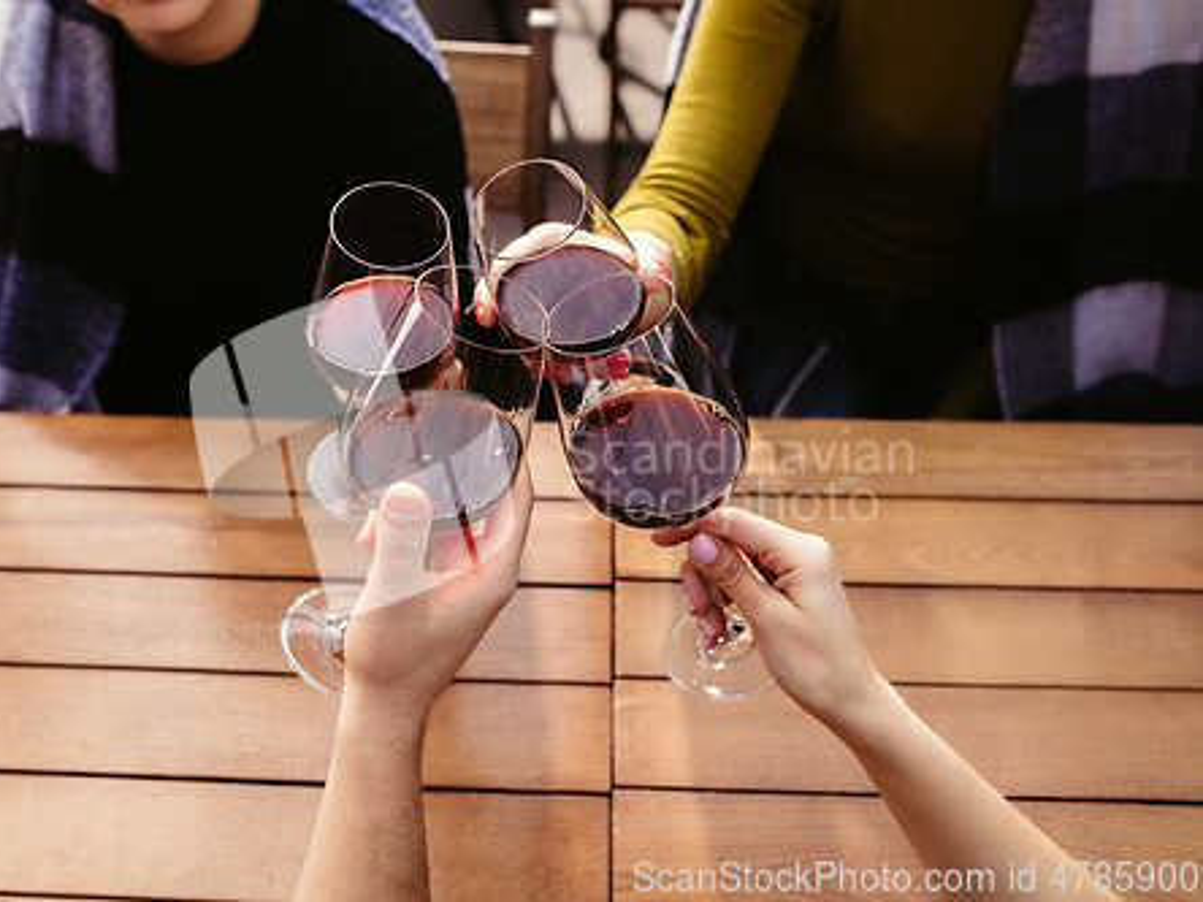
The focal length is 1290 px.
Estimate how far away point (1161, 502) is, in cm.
74.6
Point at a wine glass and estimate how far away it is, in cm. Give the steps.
Position in the image: (429, 445)
Edge pixels: (315, 683), (472, 272)
Apparent size = √((472 - 315)² + (683 - 272)²) = 440 px
Physical size ≈ 20.0 cm
Distance = focal length · physical size / apparent size = 1290 · 20.0 / 440 = 58.6 cm
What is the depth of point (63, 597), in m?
0.715
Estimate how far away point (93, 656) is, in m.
0.691
